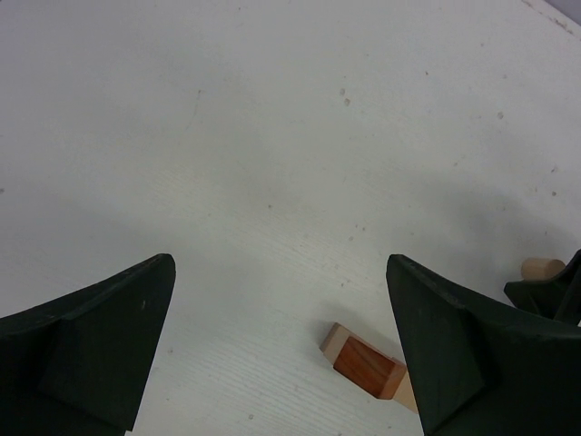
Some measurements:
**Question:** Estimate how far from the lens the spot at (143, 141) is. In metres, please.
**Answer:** 0.316

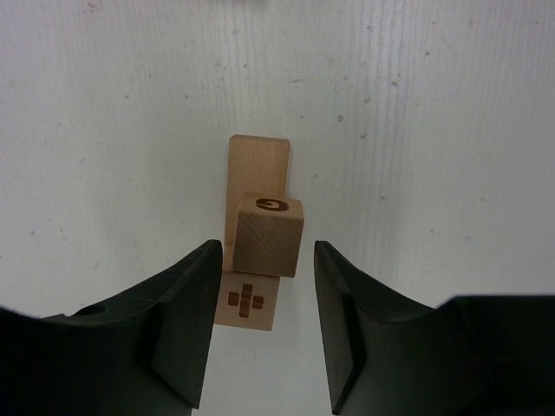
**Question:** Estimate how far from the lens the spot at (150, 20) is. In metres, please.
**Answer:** 0.166

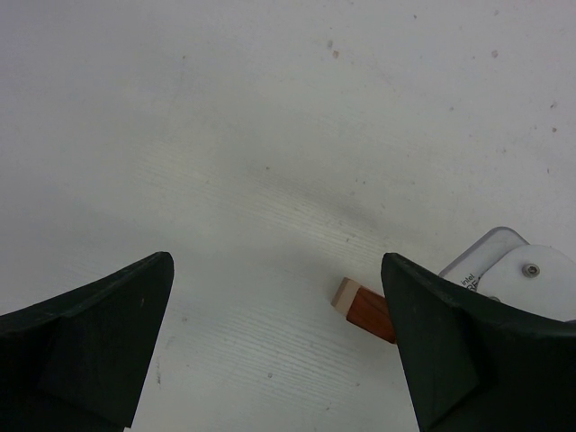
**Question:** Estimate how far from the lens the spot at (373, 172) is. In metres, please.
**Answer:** 0.349

